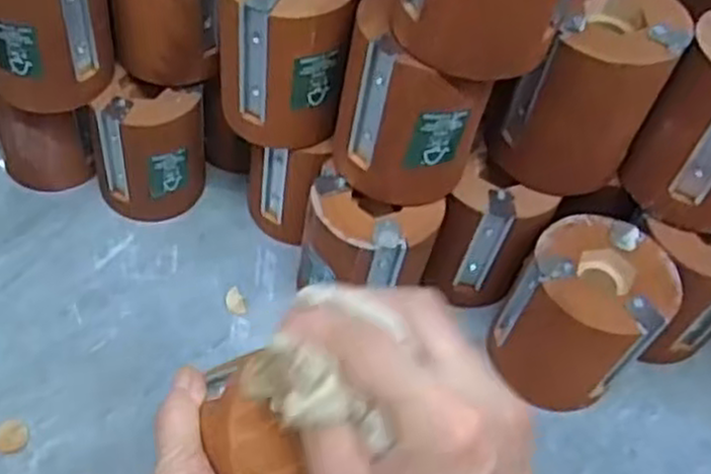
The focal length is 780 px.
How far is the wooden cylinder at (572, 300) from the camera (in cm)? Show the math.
Opposite edges: (648, 235), (515, 391)
True size ≈ 12.4 cm
Size in pixels = √((648 - 515)² + (391 - 235)²) = 205 px
Depth = focal length · true size / size in pixels = 780 · 12.4 / 205 = 47.2 cm
